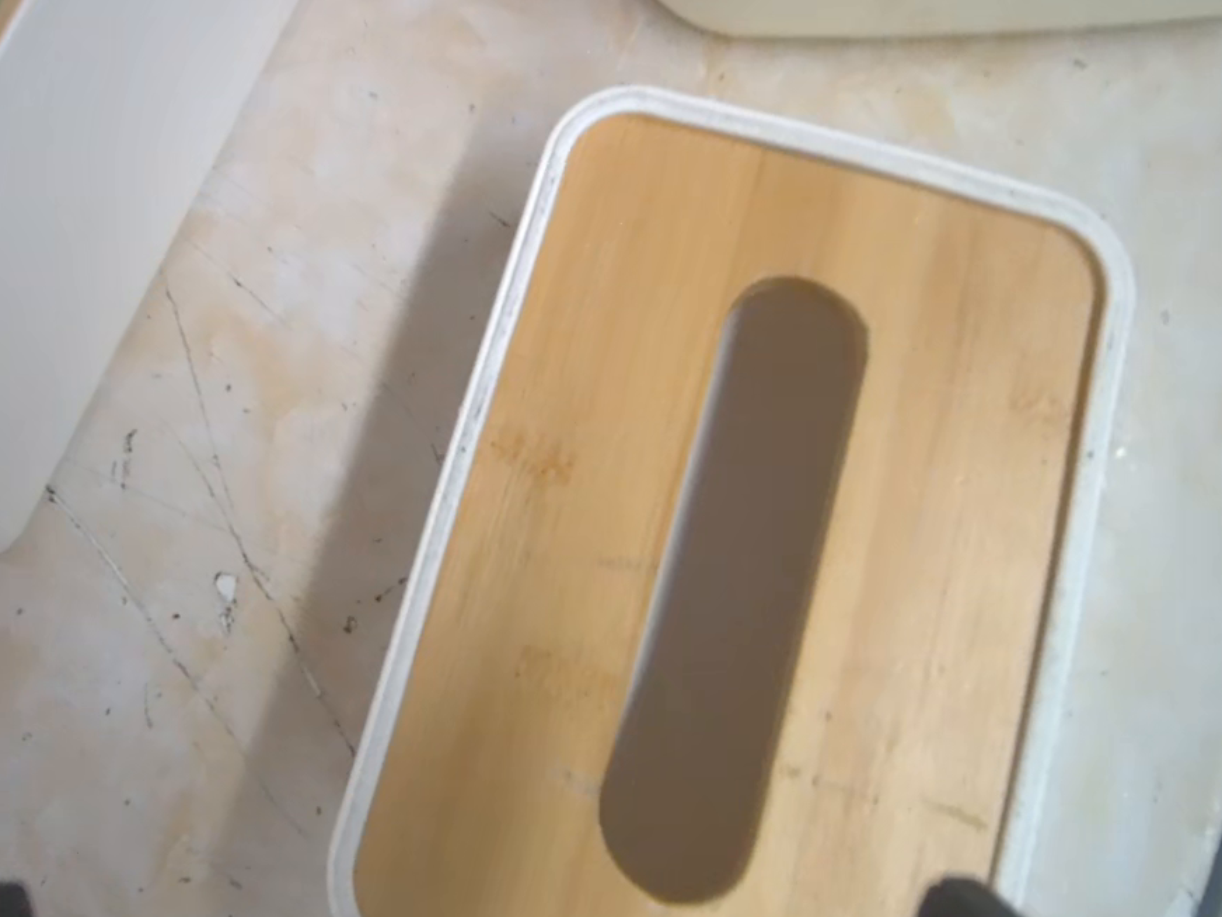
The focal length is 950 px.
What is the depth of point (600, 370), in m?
0.20
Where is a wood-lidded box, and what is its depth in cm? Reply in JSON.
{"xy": [730, 616], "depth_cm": 18.9}
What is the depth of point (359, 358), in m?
0.27
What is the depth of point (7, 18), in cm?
18.2
